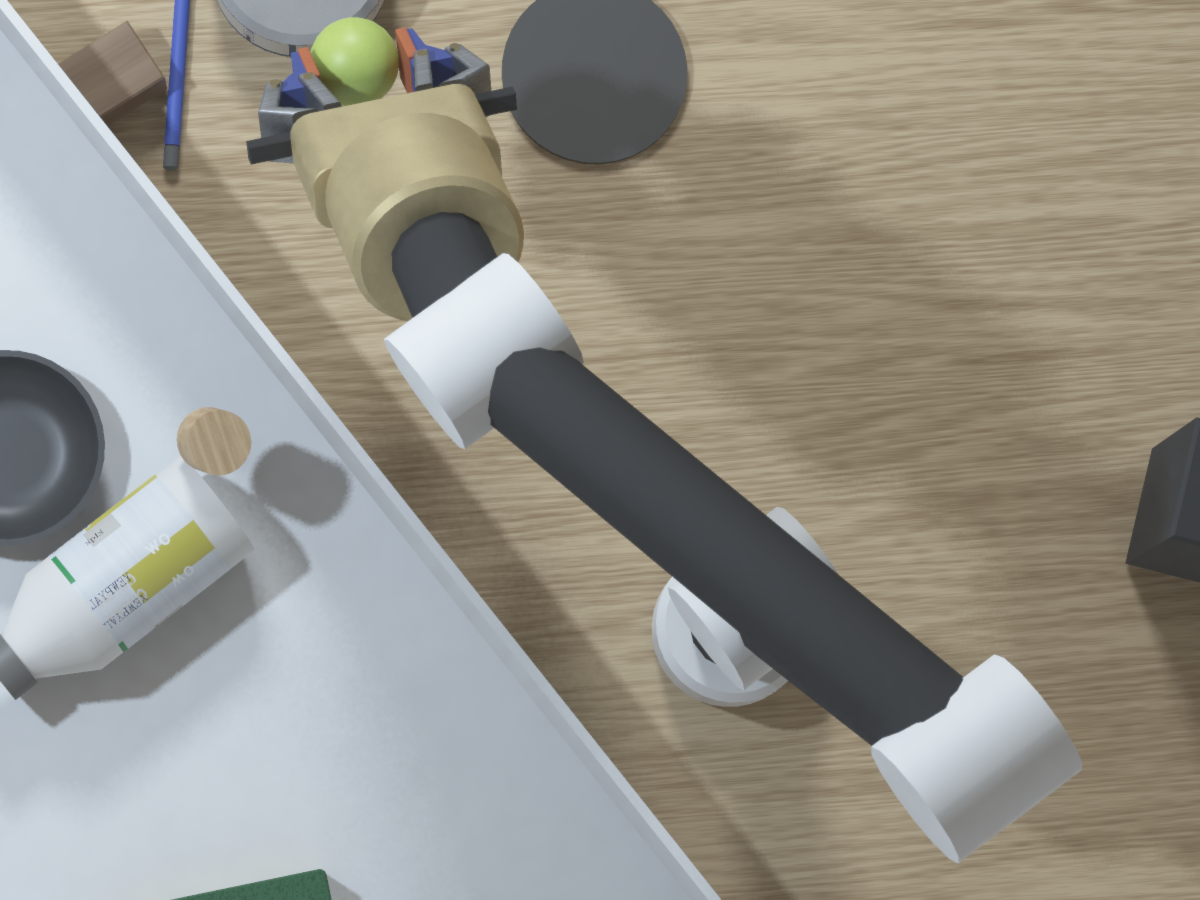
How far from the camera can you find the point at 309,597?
1976mm

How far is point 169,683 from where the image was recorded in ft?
6.45

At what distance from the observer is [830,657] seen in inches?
63.92

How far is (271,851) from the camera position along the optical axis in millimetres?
1959

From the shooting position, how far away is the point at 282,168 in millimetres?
2005

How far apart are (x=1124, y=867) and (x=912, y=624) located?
0.496 feet

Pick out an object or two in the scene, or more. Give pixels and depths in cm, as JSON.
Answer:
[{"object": "block", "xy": [115, 73], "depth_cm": 198.0}, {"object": "ball", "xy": [356, 60], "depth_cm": 185.6}]

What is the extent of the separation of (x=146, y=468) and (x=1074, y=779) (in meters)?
0.46

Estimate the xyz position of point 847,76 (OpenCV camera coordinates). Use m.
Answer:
(0.119, -0.179, 2.029)

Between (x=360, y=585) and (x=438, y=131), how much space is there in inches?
11.42

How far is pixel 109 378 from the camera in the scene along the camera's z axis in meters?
1.98

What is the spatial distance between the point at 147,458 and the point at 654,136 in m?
0.28

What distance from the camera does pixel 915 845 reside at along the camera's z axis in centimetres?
198.1

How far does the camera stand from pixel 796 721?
1985 millimetres

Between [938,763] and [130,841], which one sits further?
[130,841]

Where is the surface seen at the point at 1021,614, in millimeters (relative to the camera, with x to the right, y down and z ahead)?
(199, 78, 1999)
